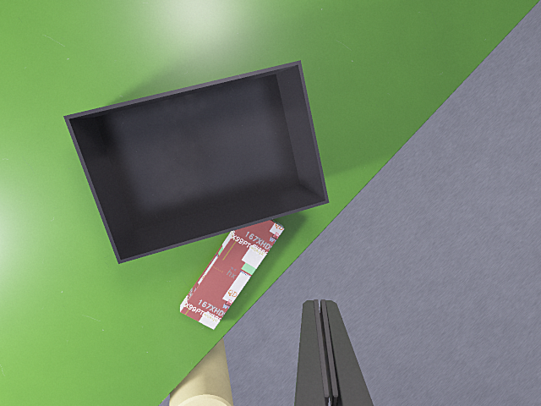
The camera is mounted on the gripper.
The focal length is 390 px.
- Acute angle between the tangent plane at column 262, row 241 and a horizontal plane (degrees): 0
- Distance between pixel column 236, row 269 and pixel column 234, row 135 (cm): 16
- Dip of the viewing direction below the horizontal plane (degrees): 72
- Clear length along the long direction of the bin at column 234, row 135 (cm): 21
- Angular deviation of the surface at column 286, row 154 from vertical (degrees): 90
